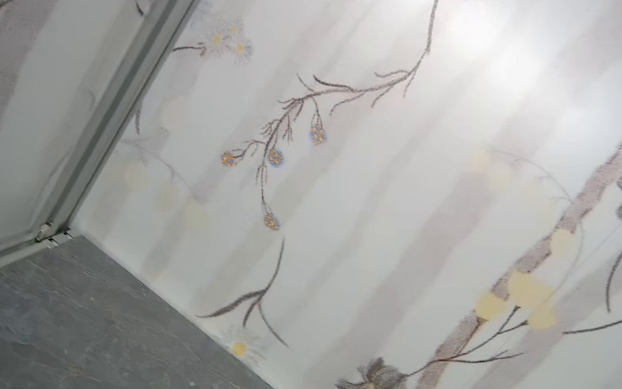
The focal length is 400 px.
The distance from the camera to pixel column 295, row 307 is 552 mm.
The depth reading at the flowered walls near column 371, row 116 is 513 mm.
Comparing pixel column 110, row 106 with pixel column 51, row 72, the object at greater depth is pixel column 110, row 106.
